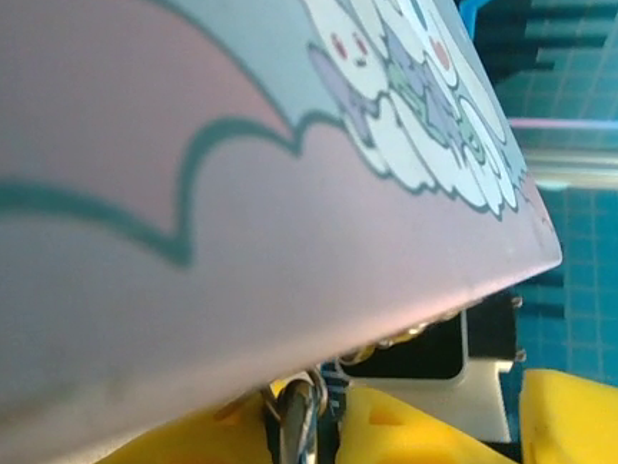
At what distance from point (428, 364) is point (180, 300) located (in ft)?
0.493

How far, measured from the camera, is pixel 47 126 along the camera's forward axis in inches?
1.57

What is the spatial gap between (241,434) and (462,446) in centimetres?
2.9

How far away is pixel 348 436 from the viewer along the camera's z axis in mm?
74

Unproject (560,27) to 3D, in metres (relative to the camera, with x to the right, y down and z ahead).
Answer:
(0.270, -0.220, 0.596)

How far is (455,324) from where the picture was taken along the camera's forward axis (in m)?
0.185

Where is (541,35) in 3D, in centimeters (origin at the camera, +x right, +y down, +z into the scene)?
(25.6, -21.7, 61.0)

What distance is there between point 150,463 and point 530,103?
743 millimetres

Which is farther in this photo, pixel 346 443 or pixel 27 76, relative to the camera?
pixel 346 443

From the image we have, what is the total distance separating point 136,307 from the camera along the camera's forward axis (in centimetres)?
4.1

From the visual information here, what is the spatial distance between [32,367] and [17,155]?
0.014 meters

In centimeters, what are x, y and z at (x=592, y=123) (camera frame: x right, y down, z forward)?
(37.4, -14.2, 73.3)

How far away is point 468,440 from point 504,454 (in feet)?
0.295

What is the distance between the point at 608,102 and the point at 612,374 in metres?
0.337

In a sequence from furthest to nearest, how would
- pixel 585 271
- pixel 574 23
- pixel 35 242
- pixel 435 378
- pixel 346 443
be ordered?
pixel 585 271 → pixel 574 23 → pixel 435 378 → pixel 346 443 → pixel 35 242

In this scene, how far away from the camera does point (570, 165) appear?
2.590 feet

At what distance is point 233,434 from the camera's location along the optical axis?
2.93 inches

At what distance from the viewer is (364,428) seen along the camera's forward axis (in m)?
0.077

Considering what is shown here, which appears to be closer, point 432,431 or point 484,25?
point 432,431

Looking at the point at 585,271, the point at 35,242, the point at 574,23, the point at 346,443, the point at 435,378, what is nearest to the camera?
the point at 35,242

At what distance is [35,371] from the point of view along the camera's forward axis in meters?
0.035

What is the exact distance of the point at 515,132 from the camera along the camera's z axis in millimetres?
774

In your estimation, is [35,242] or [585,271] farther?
[585,271]
